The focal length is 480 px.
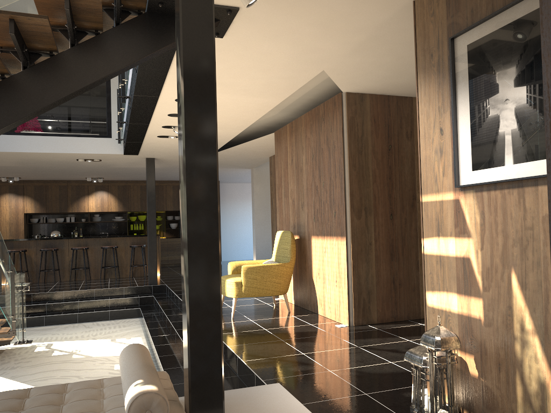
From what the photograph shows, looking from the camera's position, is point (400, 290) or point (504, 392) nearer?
point (504, 392)

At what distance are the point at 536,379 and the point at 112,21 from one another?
3535 millimetres

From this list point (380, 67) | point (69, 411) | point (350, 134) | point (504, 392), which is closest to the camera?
point (69, 411)

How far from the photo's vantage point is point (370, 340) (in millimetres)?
4758

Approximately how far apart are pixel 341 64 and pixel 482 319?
2786mm

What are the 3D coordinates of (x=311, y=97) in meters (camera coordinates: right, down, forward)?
(0.52, -1.67, 6.87)

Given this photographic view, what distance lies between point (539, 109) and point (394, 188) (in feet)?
11.1

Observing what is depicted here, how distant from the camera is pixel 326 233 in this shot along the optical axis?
5.94 metres

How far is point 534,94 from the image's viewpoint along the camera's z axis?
2.34 m

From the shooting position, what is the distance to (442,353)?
262cm

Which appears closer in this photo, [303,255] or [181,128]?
[181,128]

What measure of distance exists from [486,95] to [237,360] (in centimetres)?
304

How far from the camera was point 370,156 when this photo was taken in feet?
18.3

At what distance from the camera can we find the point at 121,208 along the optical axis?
1459 cm

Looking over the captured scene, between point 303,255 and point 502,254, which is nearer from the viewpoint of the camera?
point 502,254

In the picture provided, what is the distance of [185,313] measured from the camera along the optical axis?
7.96 ft

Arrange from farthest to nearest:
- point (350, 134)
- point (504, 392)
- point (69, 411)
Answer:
point (350, 134), point (504, 392), point (69, 411)

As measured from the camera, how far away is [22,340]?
744cm

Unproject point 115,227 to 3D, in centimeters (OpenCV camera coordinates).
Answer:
(-512, 45, 1527)

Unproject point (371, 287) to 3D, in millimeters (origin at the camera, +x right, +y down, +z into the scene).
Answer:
(1107, 862, 5528)

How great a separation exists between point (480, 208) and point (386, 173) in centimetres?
296

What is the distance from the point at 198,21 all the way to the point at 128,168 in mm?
9950

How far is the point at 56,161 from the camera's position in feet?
33.6
